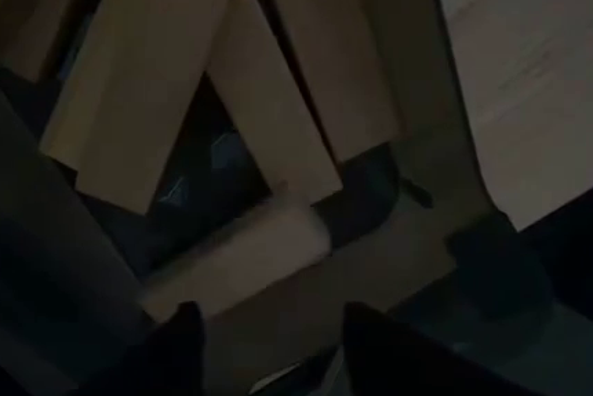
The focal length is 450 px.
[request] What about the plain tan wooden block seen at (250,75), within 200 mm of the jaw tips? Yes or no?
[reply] Yes.
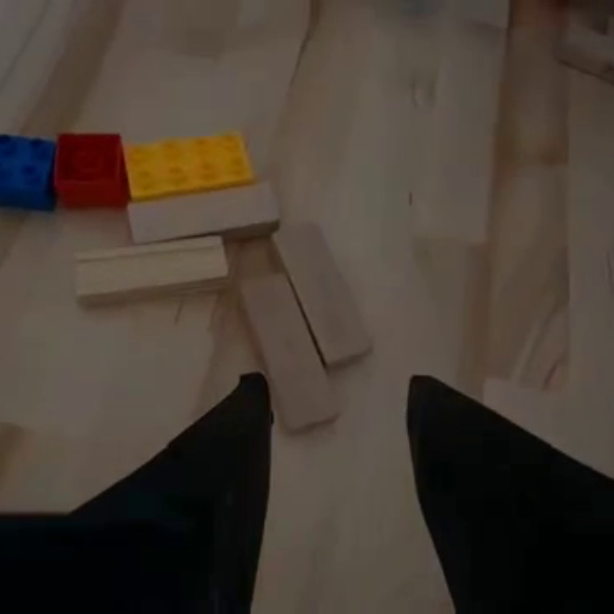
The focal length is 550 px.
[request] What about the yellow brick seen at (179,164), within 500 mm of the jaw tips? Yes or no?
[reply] Yes.
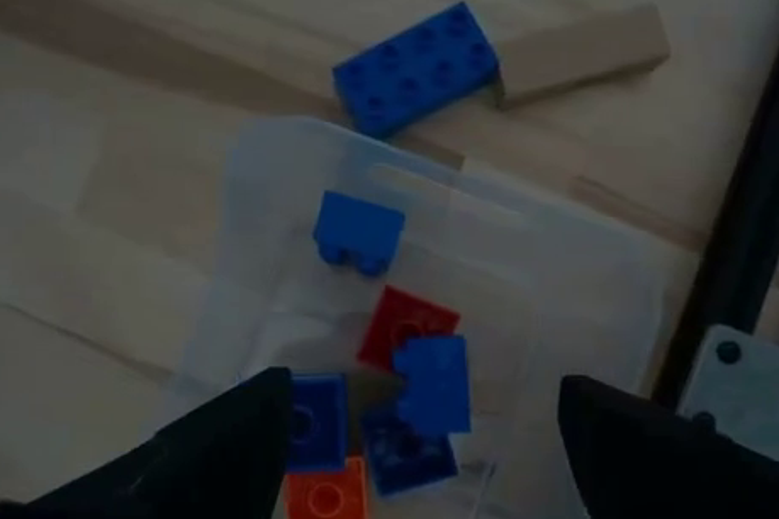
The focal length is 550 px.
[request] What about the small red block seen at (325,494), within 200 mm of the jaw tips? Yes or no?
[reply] Yes.
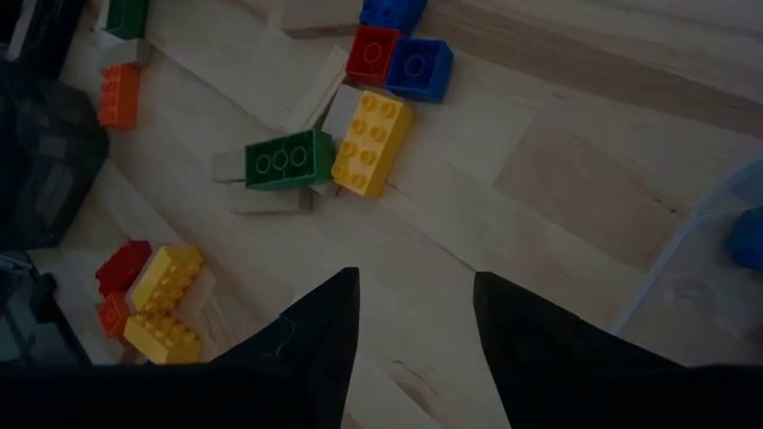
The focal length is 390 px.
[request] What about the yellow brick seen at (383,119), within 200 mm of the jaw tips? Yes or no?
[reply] Yes.
